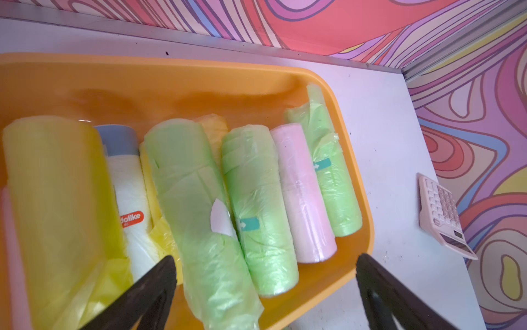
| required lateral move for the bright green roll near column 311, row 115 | right |
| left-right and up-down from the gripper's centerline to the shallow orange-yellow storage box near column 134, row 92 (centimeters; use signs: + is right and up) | (-13.1, 6.3) |
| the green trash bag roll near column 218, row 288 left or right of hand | left |
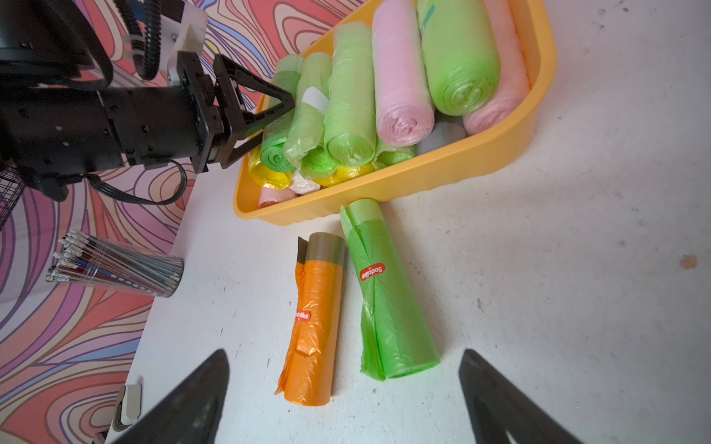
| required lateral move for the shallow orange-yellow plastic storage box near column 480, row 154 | right |
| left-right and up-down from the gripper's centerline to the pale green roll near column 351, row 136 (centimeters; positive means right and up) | (0.6, 5.3) |
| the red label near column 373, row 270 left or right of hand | right |
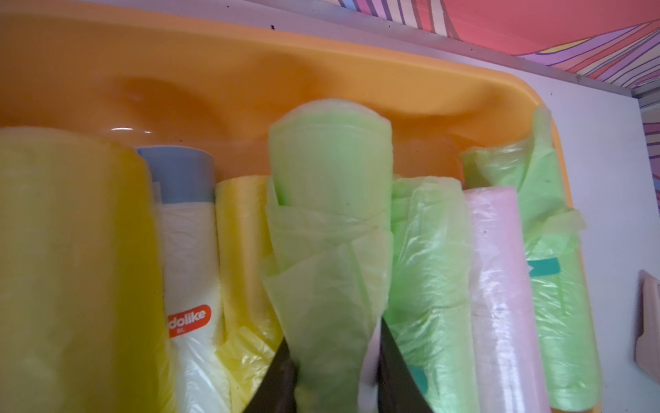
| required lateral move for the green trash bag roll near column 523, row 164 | right |
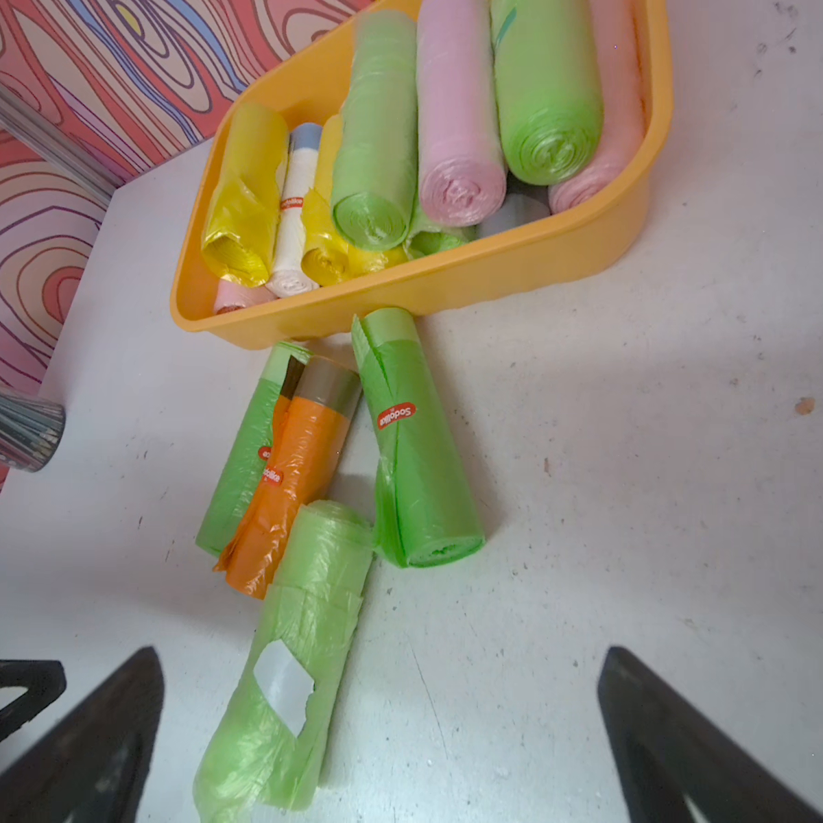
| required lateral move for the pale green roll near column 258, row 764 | left |
